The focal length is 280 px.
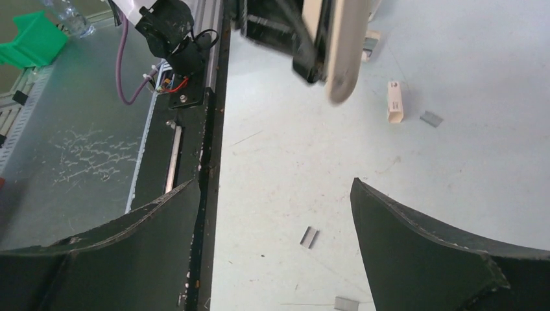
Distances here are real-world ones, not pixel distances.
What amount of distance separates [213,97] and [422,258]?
513mm

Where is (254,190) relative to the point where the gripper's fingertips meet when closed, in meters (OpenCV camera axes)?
(-0.032, 0.035, 0.269)

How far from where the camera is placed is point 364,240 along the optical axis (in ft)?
0.412

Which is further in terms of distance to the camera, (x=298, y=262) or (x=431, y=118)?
(x=431, y=118)

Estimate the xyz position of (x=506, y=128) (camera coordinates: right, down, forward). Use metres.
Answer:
(0.305, -0.036, 0.368)

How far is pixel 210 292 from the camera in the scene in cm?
36.8

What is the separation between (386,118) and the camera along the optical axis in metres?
0.419

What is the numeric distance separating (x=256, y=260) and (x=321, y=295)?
0.092 metres

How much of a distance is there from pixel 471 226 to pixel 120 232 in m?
0.372

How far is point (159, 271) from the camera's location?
0.097 metres

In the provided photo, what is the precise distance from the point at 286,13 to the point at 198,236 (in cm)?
31.8

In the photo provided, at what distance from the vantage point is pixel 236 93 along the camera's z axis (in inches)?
20.54

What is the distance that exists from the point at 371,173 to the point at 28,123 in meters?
0.759

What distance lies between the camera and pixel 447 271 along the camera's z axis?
0.066m

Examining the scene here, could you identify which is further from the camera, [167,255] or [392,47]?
[392,47]

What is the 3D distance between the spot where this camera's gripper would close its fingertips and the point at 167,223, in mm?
61

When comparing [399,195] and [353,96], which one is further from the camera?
[353,96]

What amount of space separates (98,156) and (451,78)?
2.063 ft

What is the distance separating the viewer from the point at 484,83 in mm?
406

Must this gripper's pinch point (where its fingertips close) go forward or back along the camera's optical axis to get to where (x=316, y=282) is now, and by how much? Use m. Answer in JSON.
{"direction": "forward", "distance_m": 0.189}

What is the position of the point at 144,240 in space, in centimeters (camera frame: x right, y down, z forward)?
(-4.1, 2.7, 8.7)

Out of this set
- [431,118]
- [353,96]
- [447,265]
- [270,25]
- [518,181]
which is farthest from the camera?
[353,96]

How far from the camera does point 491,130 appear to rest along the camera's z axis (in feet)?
1.219

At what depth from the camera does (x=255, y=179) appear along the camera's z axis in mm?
426

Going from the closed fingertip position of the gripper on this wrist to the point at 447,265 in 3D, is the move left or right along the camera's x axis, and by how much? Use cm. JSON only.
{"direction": "right", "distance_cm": 4.2}

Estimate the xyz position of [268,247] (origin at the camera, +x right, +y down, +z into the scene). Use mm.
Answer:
(-12, 123, 373)

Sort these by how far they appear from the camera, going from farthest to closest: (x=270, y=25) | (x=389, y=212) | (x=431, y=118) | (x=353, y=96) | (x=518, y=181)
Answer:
(x=353, y=96)
(x=431, y=118)
(x=518, y=181)
(x=270, y=25)
(x=389, y=212)
